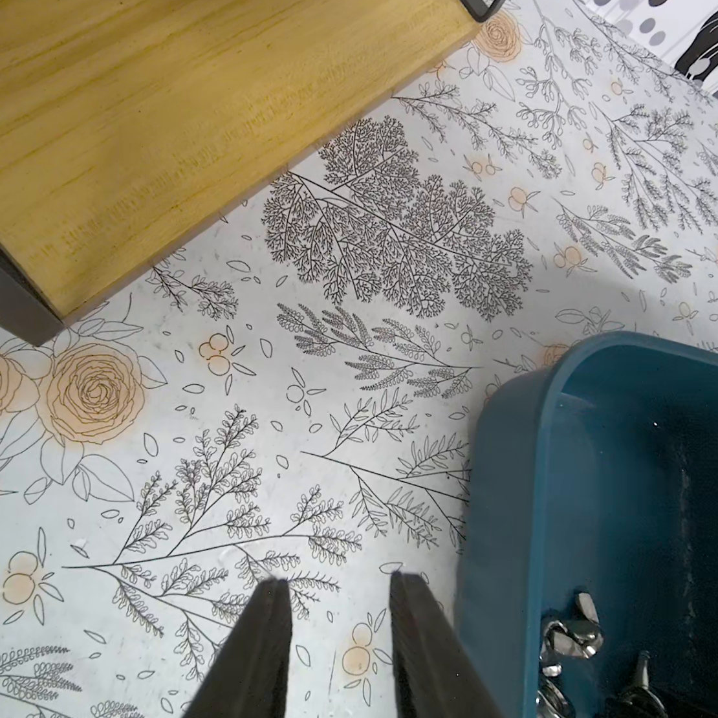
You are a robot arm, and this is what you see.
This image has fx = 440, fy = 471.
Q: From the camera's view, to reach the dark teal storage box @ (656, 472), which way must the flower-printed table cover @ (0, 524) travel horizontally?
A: Right.
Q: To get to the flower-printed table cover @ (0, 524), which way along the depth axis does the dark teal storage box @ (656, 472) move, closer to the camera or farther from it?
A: Closer.
